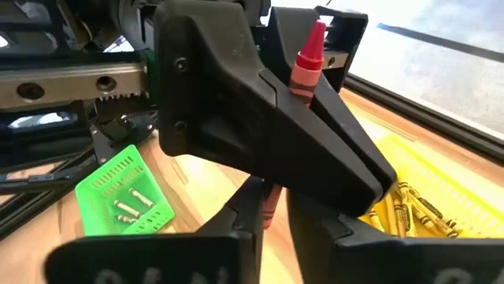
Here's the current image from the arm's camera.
1. Moving at the same steady speed straight from the camera, which could the gripper reach first, the yellow crayon located at (375, 218) or the red crayon located at (307, 69)?
the red crayon
2. If the robot turns its camera a little to the right, does the yellow crayon located at (375, 218) move toward the middle of the view?
yes
3. After rotating the image 180 degrees, would the yellow crayon located at (375, 218) be shown higher than the red crayon located at (307, 69)?
yes
4. Suppose the gripper picks items starting from the bottom of the frame and working up. Which of the red crayon located at (307, 69) or the yellow crayon located at (375, 218) does it pick second?
the red crayon
5. Taking rightward in the camera view as positive, is the sideways position of the yellow crayon located at (375, 218) minus that of the gripper negative or positive?
positive
6. Subtracting the camera distance of the red crayon located at (307, 69) from that of the yellow crayon located at (375, 218), is the result positive or negative?
positive
